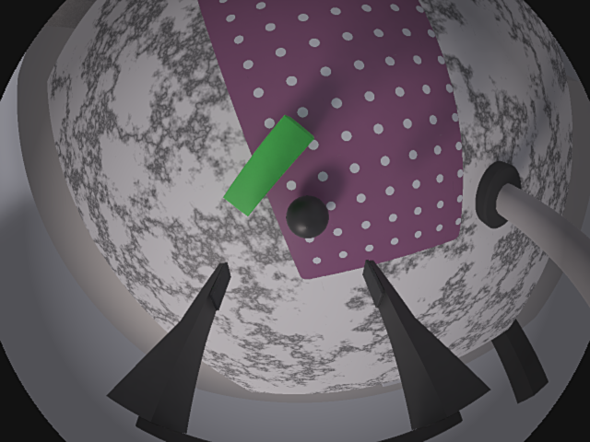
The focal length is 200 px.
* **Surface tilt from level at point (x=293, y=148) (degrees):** 0°
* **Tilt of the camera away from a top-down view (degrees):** 28°
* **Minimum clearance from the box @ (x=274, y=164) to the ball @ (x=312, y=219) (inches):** 0.9 inches
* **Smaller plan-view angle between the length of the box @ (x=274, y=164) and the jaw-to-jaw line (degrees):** 49°
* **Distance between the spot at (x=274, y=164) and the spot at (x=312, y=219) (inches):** 2.2 inches
